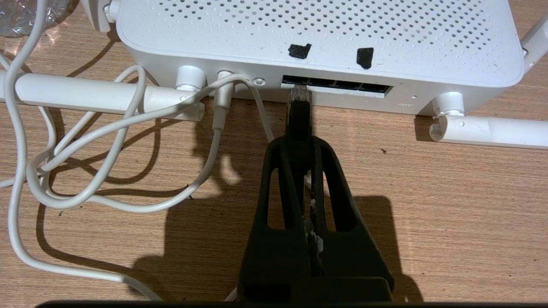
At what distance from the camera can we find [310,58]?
127mm

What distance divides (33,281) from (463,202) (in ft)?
0.694

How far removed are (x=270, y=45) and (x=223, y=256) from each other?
101mm

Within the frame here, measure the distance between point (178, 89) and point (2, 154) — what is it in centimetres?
9.6

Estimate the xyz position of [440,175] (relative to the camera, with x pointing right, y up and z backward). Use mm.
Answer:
(91, -9, -152)

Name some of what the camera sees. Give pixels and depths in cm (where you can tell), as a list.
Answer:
- thick black ethernet cable [298, 117]
- flat white rectangular router [308, 30]: 13.0 cm

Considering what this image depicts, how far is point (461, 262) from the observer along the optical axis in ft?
0.455

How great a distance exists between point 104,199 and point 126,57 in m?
0.090

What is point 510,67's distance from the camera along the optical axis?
0.134 meters

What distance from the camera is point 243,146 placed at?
0.148 metres

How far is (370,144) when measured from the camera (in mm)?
155

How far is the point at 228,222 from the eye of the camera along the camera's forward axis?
5.32 inches

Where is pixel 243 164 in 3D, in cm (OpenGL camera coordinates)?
(-1.6, -0.3, -14.5)

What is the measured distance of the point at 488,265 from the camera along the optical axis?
139 millimetres

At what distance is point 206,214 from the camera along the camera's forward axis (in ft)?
0.444
